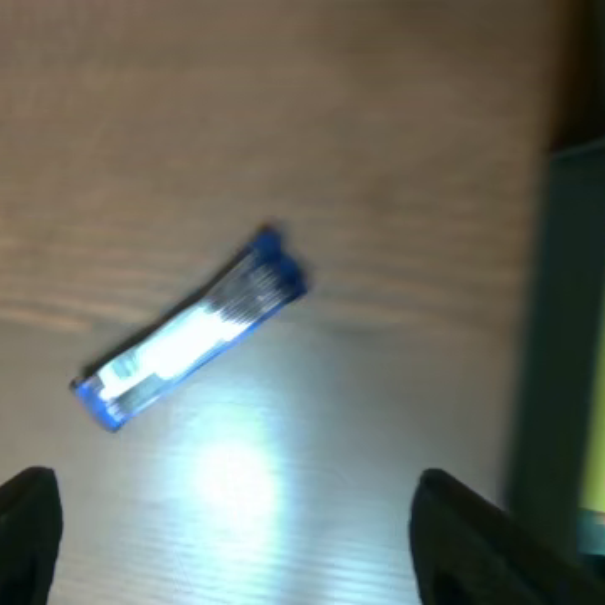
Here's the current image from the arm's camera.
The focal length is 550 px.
forward TCP travel left to the blue packet at pixel (x=257, y=284): 177 millimetres
sideways move to the blue packet at pixel (x=257, y=284): right by 14 millimetres
